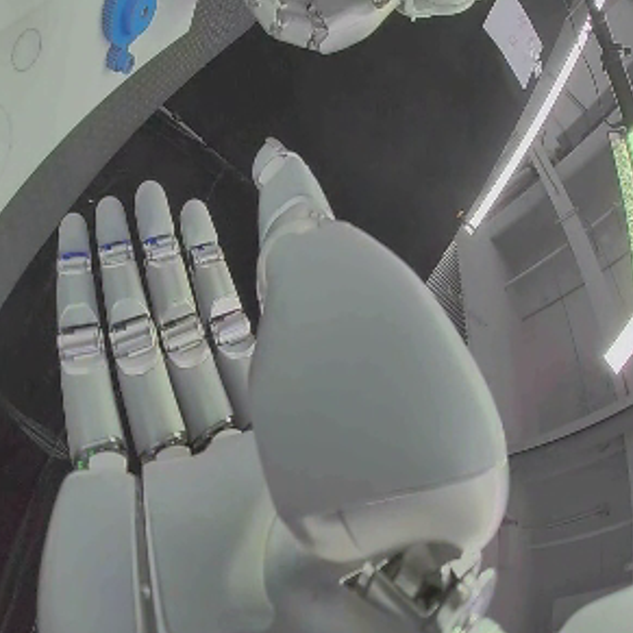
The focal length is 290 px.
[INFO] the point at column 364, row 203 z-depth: 101.0 cm
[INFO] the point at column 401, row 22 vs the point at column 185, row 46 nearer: the point at column 185, row 46
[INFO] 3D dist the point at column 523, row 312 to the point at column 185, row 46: 298.4 cm
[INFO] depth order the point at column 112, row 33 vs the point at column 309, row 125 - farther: the point at column 309, row 125
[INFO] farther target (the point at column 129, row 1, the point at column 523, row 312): the point at column 523, row 312
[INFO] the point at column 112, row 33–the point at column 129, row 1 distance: 2.4 cm
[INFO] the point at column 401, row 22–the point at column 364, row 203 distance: 51.6 cm
